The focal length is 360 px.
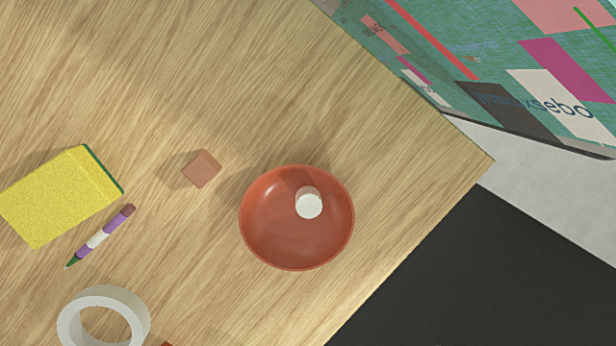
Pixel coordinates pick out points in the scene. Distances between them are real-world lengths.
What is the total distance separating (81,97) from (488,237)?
2.789 ft

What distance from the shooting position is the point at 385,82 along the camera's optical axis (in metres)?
0.39

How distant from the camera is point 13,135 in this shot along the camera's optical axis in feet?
1.29

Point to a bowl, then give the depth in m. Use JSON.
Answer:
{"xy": [289, 231], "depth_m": 0.436}

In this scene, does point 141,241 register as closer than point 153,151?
No

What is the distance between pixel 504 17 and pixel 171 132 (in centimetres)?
33.3

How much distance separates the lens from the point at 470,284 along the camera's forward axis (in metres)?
0.81

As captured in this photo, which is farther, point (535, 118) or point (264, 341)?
point (264, 341)

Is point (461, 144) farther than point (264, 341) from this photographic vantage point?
No

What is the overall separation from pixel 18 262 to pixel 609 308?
83.3cm

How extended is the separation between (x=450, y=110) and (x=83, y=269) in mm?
595

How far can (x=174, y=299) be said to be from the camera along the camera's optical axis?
0.46 m

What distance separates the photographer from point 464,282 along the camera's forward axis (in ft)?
2.70

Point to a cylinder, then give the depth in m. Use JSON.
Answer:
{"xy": [308, 202], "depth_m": 0.394}

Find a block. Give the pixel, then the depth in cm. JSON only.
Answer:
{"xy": [201, 169], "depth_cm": 38.4}

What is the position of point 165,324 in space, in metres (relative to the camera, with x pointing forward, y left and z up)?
(0.470, 0.189, -0.200)

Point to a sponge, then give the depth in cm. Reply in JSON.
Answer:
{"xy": [58, 195], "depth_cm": 37.8}

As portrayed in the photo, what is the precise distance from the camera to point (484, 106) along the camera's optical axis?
0.45 meters

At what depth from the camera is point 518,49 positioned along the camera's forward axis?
263mm

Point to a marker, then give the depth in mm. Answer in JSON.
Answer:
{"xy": [102, 234], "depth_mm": 418}

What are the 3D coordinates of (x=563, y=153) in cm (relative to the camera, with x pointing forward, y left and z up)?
(129.6, -93.0, 7.2)

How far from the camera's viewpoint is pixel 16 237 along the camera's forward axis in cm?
42.8
